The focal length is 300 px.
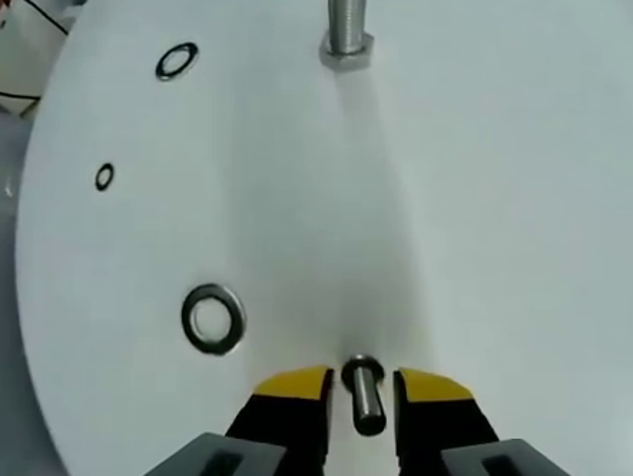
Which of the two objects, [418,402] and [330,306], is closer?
[418,402]

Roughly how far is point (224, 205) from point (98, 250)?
0.311 ft

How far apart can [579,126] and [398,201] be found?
151 millimetres

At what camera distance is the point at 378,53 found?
6.27 inches

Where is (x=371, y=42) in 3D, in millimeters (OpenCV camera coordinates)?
(28, -112, 146)

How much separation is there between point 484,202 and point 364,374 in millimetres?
105

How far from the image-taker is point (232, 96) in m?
0.163

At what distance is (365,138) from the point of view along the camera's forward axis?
15.1cm

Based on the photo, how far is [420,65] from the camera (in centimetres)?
15.6

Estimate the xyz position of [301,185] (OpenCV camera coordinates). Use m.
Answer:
(-0.008, -0.026, 0.150)

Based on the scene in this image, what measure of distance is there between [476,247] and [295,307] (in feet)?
0.306

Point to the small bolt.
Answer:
(363, 393)

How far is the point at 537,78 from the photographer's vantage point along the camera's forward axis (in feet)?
0.489

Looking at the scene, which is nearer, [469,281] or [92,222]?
[469,281]

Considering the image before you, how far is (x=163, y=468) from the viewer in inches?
1.91

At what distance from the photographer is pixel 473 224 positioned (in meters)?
0.139

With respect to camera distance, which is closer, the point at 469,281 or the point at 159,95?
the point at 469,281

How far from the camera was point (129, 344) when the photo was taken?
0.145 m
